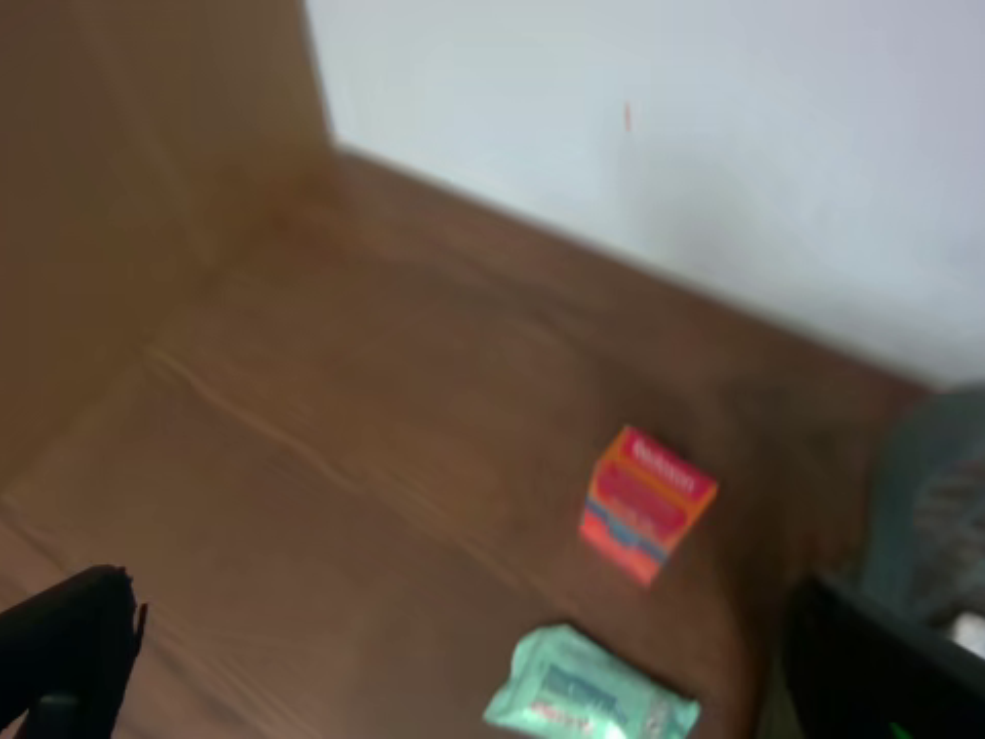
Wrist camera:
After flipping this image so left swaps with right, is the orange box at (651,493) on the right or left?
left
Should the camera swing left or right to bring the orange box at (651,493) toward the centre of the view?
right
